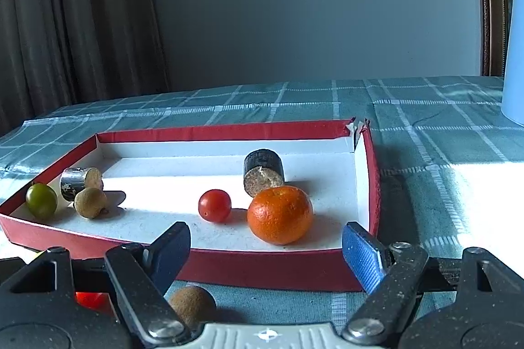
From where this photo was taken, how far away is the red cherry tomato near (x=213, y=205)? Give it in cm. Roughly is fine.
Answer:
26 centimeters
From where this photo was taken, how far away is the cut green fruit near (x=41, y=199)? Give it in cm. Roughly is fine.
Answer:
27 centimeters
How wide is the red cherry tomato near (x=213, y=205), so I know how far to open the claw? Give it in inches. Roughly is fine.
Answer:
1 inch
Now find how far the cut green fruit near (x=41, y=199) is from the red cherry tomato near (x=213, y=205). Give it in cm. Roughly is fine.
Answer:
17 centimeters
